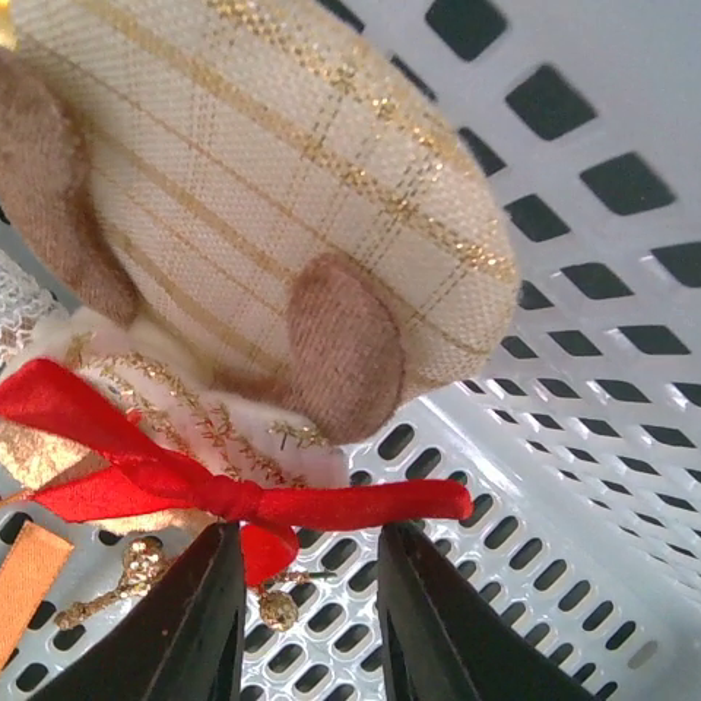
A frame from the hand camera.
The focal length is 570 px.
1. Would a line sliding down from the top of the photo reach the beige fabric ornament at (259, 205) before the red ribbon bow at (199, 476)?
Yes.
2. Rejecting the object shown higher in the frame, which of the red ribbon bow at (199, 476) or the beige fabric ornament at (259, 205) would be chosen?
The red ribbon bow.
